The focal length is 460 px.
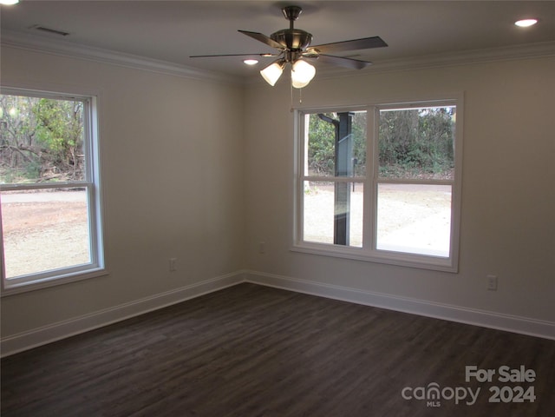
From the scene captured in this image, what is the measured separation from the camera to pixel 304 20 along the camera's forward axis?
3172 millimetres

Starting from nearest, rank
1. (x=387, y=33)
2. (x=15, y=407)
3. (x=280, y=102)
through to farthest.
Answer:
(x=15, y=407)
(x=387, y=33)
(x=280, y=102)

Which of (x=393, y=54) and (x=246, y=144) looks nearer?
(x=393, y=54)

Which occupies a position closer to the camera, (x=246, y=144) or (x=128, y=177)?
(x=128, y=177)

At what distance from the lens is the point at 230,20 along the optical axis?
3160 mm

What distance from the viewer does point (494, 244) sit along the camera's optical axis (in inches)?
162

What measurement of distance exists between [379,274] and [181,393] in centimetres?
251

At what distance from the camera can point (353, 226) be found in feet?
16.4

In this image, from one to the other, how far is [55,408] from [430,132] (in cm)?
386

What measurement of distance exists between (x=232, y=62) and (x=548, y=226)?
3.26 meters

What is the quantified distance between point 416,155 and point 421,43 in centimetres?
116

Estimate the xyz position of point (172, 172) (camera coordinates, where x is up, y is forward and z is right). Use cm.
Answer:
(38, 475, -110)

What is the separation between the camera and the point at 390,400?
291cm

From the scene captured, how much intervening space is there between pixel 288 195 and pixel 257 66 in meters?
1.47

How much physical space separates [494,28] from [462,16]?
1.46 feet

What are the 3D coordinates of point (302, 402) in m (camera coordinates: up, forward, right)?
(-1.23, 2.89, 0.16)

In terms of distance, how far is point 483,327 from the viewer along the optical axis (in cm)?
413

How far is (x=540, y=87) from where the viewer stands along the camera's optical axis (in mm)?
3828

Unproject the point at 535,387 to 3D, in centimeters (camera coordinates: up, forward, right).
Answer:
(-121, 306, 174)

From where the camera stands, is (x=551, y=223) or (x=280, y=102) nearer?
(x=551, y=223)

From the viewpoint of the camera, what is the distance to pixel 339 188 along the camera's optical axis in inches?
200

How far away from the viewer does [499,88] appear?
4008 mm

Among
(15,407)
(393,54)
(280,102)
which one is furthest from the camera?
(280,102)
